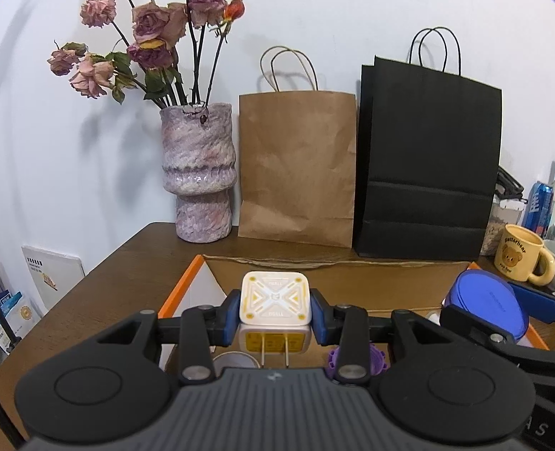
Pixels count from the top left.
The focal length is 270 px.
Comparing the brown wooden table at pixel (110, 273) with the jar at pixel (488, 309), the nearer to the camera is the jar.
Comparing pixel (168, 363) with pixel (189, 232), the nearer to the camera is pixel (168, 363).
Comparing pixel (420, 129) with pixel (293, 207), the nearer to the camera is pixel (420, 129).
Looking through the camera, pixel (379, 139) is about 37.2 centimetres away.
